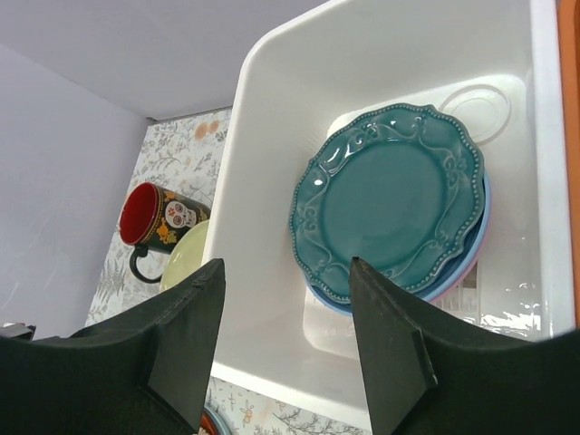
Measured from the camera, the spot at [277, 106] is 41.0 cm away.
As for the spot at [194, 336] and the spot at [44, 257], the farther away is the spot at [44, 257].
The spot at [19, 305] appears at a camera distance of 74.4 cm.
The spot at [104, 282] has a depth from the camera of 79.7 cm.
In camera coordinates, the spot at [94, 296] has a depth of 81.0 cm.
